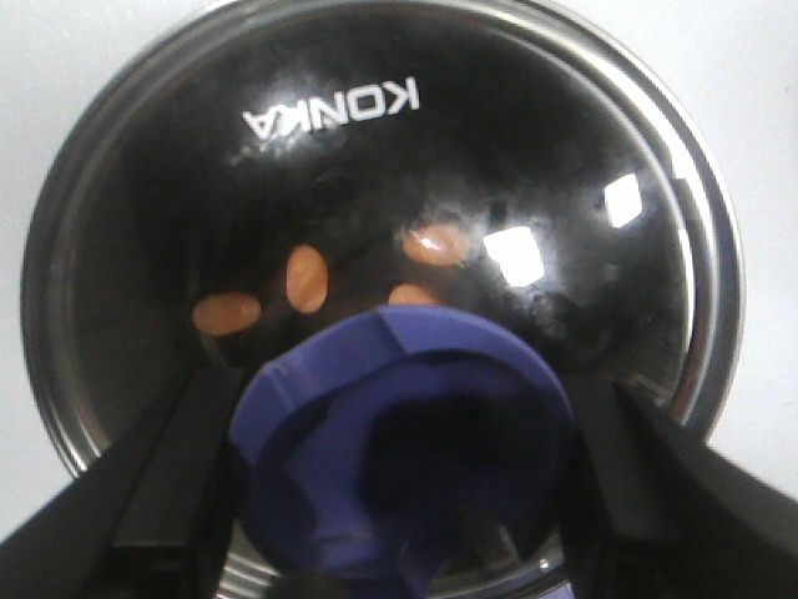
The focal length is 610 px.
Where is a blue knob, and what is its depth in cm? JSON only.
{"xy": [399, 454], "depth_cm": 9.7}
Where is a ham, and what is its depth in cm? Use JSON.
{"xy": [304, 276], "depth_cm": 23.6}
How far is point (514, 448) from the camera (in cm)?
9.5
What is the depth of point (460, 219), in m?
0.226
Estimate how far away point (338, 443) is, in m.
0.095
